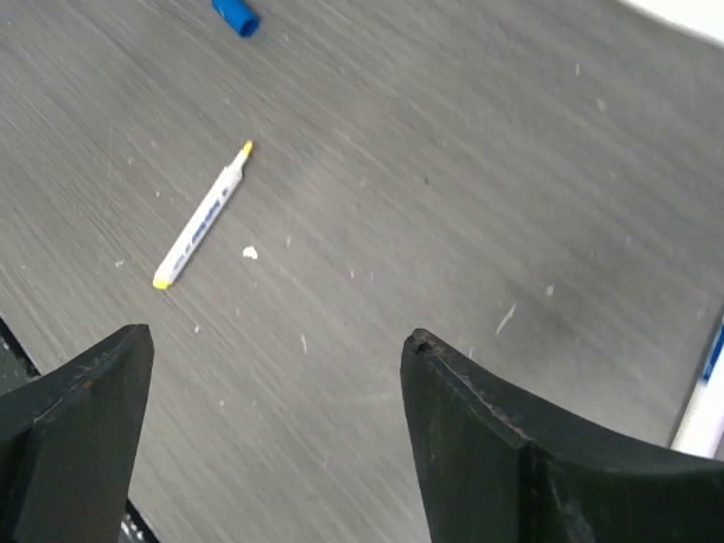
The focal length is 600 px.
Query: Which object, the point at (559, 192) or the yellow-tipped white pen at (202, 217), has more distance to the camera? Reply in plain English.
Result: Farther: the yellow-tipped white pen at (202, 217)
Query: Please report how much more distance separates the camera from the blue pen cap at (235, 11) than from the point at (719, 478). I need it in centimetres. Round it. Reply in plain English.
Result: 31 cm behind.
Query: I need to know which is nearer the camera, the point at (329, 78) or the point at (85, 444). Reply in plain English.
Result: Closer: the point at (85, 444)
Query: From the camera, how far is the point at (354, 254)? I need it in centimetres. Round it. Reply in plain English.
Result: I'd estimate 34 cm.
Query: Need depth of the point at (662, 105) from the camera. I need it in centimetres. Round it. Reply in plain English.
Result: 29 cm.
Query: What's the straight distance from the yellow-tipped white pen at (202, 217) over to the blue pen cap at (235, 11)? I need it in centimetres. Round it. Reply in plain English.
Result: Somewhere around 13 cm.
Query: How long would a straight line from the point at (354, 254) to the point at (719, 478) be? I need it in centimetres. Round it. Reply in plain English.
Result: It comes to 30 cm.
